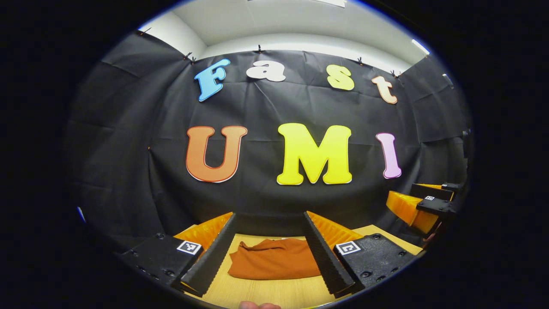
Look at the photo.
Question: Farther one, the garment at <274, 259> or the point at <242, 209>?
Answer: The point at <242, 209>.

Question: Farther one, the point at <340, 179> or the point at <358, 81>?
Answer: The point at <358, 81>.

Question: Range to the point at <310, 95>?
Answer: Approximately 61.9 centimetres.

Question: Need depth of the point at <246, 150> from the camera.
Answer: Approximately 58.0 centimetres.

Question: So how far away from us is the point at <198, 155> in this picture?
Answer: Approximately 56.8 centimetres.

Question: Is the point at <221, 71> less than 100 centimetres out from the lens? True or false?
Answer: True.

